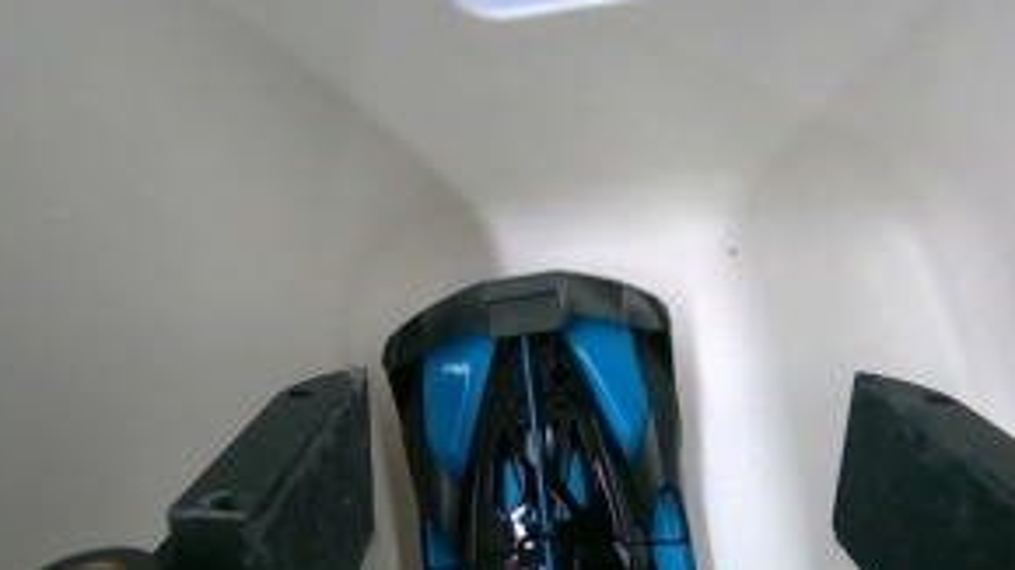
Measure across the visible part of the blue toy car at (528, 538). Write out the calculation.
True size ≈ 6.1 cm
Endpoints: (424, 550), (685, 521)
Size in the image = √((685 − 424)² + (550 − 521)²) = 263 px
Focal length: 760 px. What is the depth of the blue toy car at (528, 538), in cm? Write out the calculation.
Distance from the camera = focal length × true size ÷ size in the image = 760 × 6.1 ÷ 263 = 17.6 cm
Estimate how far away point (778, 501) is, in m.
0.205
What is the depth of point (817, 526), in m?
0.202
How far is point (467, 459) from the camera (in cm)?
17.5
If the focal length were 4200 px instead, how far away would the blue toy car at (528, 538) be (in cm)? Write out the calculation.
Distance from the camera = focal length × true size ÷ size in the image = 4200 × 6.1 ÷ 263 = 97.4 cm
